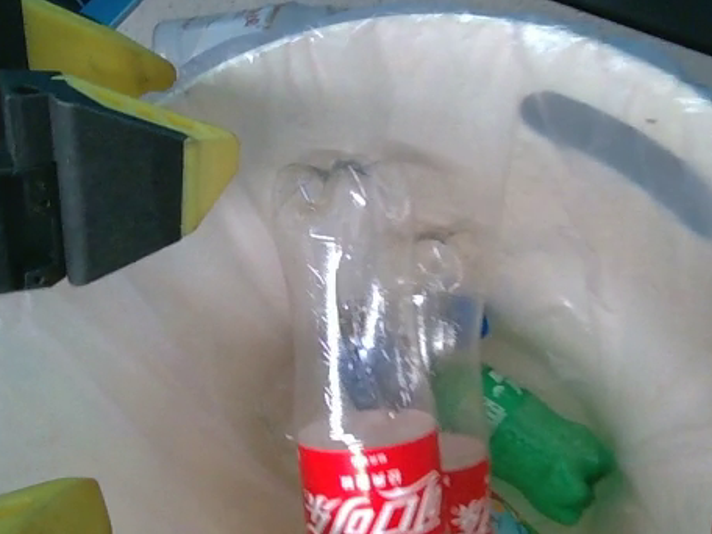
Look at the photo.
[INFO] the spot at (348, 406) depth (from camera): 25.3 cm.
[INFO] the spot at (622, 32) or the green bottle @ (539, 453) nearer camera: The green bottle @ (539, 453).
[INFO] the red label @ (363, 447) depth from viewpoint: 24.3 cm.
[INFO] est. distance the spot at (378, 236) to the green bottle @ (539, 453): 20.2 cm.
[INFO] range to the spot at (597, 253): 28.1 cm.
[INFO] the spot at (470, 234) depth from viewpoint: 32.0 cm.
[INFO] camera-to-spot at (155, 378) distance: 26.6 cm.
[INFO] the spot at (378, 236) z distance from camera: 26.6 cm.
